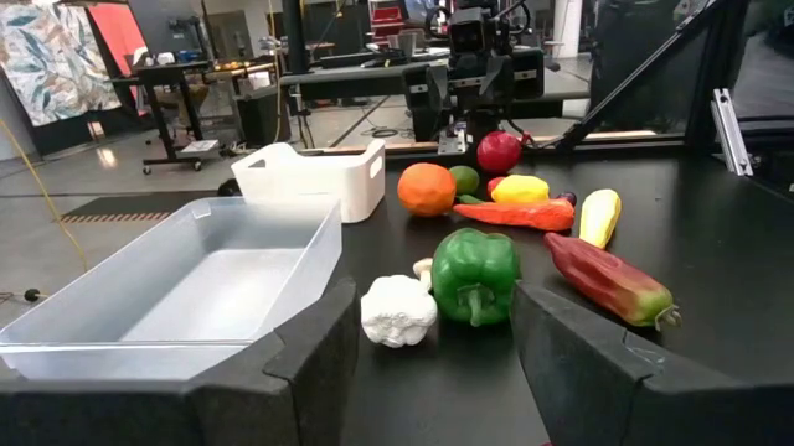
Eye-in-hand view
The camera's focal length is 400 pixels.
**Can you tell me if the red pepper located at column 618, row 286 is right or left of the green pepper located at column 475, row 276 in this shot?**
right

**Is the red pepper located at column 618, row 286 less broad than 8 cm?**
yes

